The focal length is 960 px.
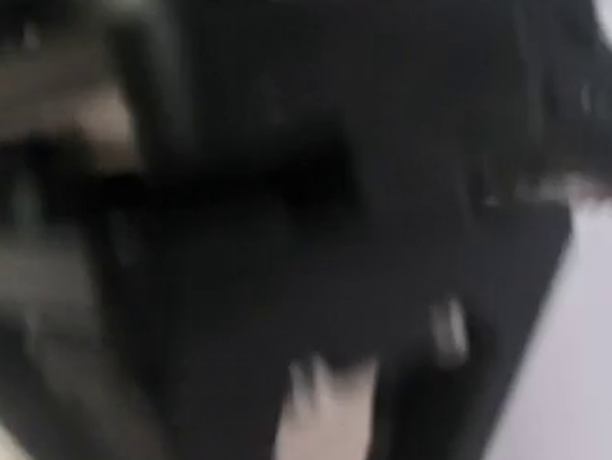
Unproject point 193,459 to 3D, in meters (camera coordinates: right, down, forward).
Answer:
(-0.010, 0.022, 0.088)

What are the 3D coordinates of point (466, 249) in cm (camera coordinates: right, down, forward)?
(1.8, 0.2, 10.8)

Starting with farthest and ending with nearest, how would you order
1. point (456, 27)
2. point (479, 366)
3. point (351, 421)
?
point (351, 421), point (479, 366), point (456, 27)

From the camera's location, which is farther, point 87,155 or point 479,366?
point 479,366

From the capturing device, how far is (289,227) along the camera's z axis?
0.091m

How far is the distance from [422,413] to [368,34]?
0.193 ft

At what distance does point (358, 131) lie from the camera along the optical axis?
0.089 metres

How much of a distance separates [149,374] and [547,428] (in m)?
0.533

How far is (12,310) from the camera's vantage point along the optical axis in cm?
9.9

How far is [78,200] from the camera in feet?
0.320

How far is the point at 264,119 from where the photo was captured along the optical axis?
0.258 ft

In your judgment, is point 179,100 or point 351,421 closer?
point 179,100

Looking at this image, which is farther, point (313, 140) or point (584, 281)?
point (584, 281)

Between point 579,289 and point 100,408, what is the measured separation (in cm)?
52.0

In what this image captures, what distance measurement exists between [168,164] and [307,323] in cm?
2.6

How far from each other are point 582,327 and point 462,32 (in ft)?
1.661

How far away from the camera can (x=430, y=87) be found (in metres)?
0.093

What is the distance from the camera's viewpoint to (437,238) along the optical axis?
104 millimetres

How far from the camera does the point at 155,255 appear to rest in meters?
0.082

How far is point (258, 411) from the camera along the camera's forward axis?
9.2 cm

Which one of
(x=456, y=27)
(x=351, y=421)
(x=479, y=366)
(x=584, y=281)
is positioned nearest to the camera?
(x=456, y=27)

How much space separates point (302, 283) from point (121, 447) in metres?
0.025

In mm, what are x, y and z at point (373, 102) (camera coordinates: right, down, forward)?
(6, -12, 88)
